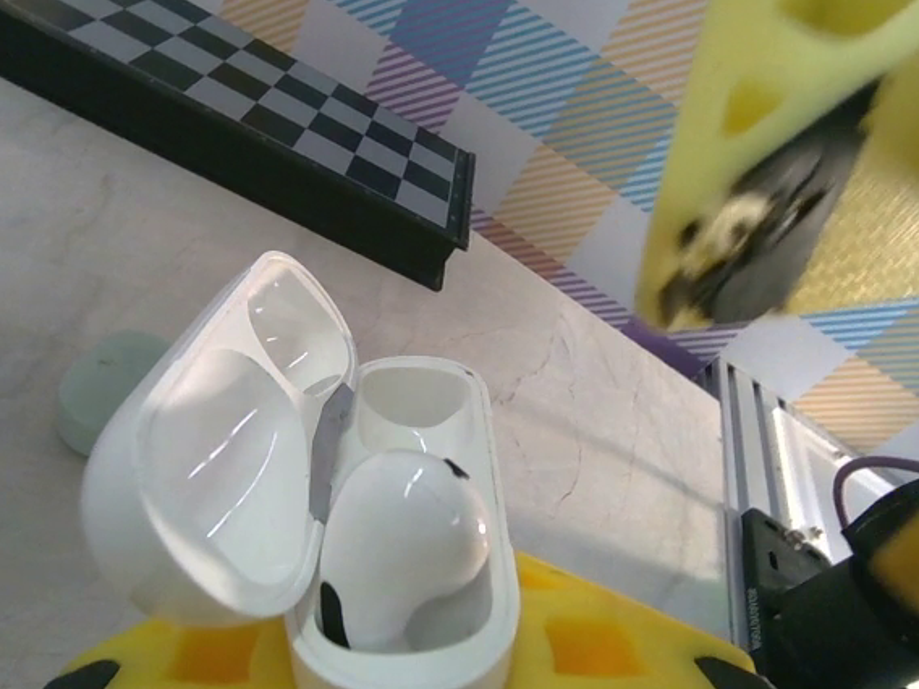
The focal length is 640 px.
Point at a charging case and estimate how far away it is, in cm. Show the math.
Pixel: (219, 466)
Endpoints: (148, 376), (512, 640)
Size in the image = √((512 - 148)² + (640 - 376)²) = 450 px
True size ≈ 4.0 cm
Distance from the camera = focal length · true size / size in the image = 640 · 4.0 / 450 = 5.7 cm
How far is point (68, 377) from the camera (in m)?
0.251
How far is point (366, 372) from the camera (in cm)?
9.5
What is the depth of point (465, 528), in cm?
6.1
